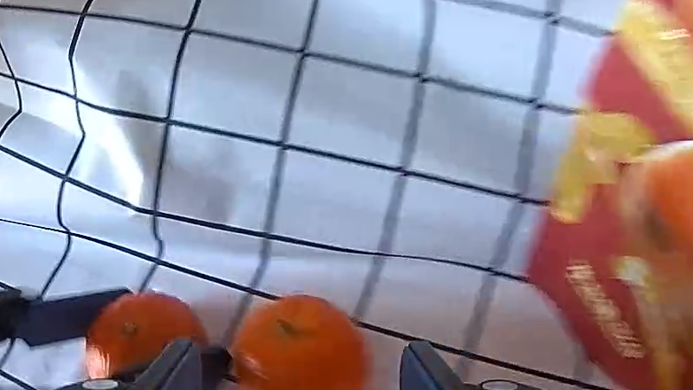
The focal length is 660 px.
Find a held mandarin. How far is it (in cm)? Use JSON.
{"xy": [136, 332], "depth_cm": 23.5}
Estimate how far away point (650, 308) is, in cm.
18.5
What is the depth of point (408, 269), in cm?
27.1
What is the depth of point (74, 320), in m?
0.252
